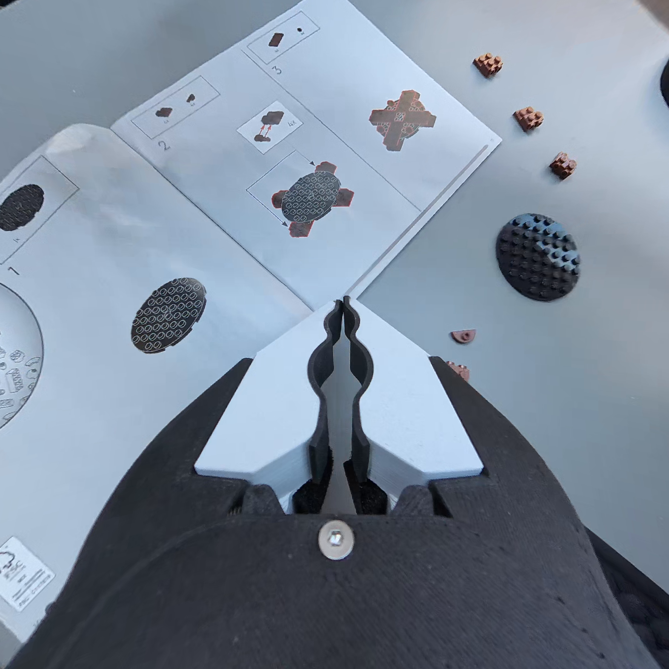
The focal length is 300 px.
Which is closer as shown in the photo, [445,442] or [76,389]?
[445,442]

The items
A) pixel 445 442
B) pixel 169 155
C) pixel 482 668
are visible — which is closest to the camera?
pixel 482 668

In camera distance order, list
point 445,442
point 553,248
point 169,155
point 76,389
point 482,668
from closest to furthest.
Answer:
1. point 482,668
2. point 445,442
3. point 76,389
4. point 169,155
5. point 553,248

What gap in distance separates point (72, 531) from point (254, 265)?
0.153m

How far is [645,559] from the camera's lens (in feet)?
0.586

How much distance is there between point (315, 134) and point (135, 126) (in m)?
0.108

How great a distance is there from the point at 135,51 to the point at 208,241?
13.9 centimetres

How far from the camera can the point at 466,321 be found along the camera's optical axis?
19.2 centimetres

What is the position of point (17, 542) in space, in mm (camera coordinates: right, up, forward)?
(-140, -92, 142)

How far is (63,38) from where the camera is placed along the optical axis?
0.189 meters

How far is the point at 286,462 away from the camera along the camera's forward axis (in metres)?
0.068

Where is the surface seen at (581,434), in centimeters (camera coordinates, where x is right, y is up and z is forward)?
(15.7, -6.3, 18.8)

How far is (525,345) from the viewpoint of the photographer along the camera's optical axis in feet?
0.638

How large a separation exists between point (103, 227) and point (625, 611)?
13.19 inches

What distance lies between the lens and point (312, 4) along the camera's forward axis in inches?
8.67

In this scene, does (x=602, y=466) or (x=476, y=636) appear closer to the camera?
(x=476, y=636)

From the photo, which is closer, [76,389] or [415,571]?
[415,571]

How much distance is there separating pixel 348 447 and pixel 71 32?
303 millimetres

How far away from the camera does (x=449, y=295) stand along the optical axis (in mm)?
194

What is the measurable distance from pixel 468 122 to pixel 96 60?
0.817ft

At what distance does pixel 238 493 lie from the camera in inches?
2.45

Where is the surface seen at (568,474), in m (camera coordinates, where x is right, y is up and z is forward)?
(0.143, -0.085, 0.182)

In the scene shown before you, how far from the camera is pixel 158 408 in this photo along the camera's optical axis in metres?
0.157
